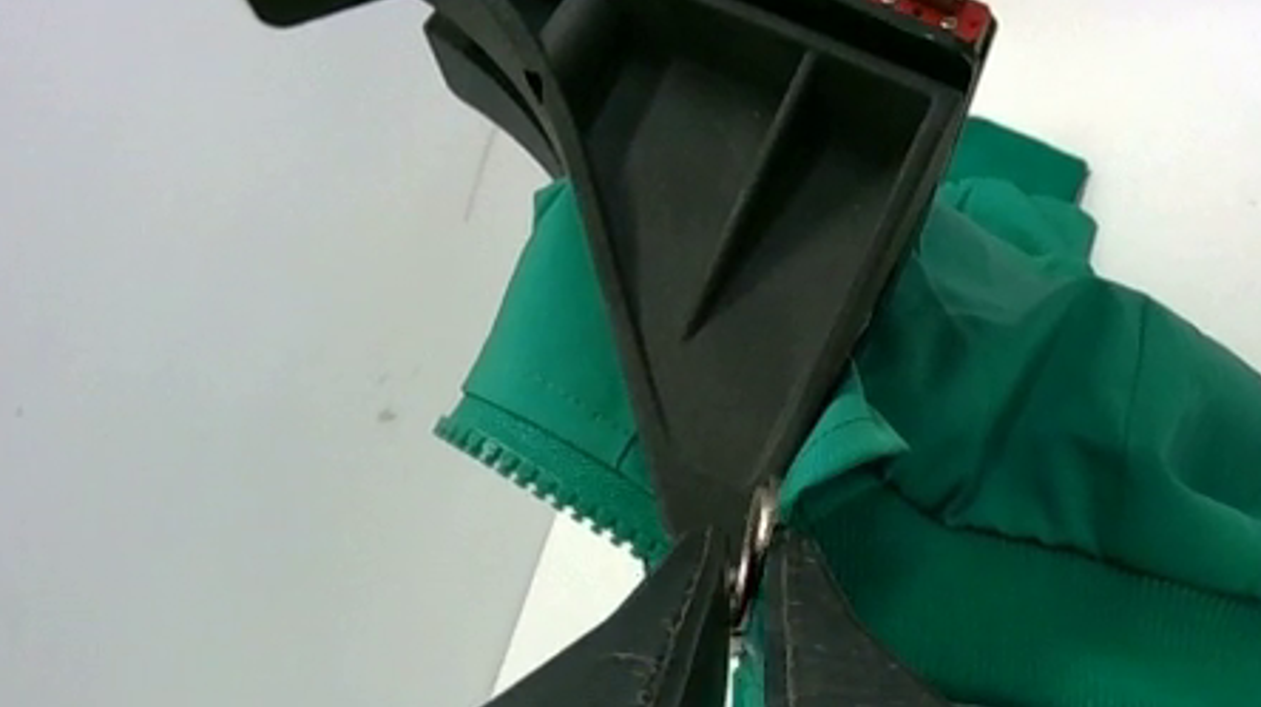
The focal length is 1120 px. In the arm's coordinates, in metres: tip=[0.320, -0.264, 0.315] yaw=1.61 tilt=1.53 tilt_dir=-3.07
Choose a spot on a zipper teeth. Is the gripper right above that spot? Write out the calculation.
Zipper teeth: at (580, 515)
Where the gripper would land: (764, 565)
Offset right in the image ≈ -0.029 m
Offset up in the image ≈ 0.016 m
Image right, in the arm's axes = (cos(yaw), sin(yaw)) = (cos(1.61), sin(1.61)) = (-0.039, 0.999)
Image up, in the arm's axes = (-sin(yaw), cos(yaw)) = (-0.999, -0.039)
Move = offset right × image right + offset up × image up = -0.029 × (-0.039, 0.999) + 0.016 × (-0.999, -0.039) = (-0.015, -0.030) m
New position = tip + move = (0.320, -0.264) + (-0.015, -0.030) = (0.305, -0.294) m
Distance to move = √((-0.015)² + (-0.030)²) = 0.034 m
Lined up (within 0.02 m)? 0.034 ≥ 0.02, so no
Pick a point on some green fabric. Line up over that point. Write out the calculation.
Green fabric: at (1055, 495)
Where the gripper would land: (764, 565)
Offset right in the image ≈ 0.011 m
Offset up in the image ≈ 0.038 m
Image right, in the arm's axes = (cos(yaw), sin(yaw)) = (cos(1.61), sin(1.61)) = (-0.039, 0.999)
Image up, in the arm's axes = (-sin(yaw), cos(yaw)) = (-0.999, -0.039)
Move = offset right × image right + offset up × image up = 0.011 × (-0.039, 0.999) + 0.038 × (-0.999, -0.039) = (-0.038, 0.010) m
New position = tip + move = (0.320, -0.264) + (-0.038, 0.010) = (0.282, -0.254) m
Distance to move = √((-0.038)² + 0.010²) = 0.039 m
Already lined up (within 0.02 m)? 0.039 ≥ 0.02, so no
